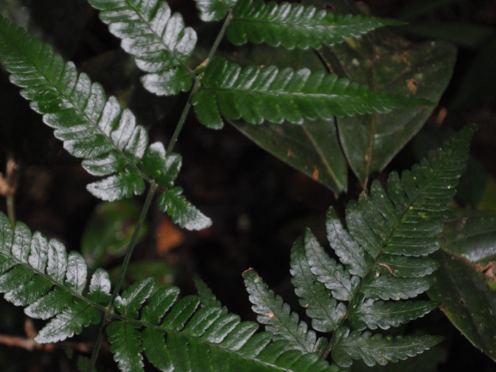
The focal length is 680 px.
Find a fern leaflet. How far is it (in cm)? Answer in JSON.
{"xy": [368, 267], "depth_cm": 29.8}
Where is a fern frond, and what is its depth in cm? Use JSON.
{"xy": [4, 258], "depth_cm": 28.9}
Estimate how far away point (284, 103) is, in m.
0.302
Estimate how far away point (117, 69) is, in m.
0.375
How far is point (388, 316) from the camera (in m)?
0.294
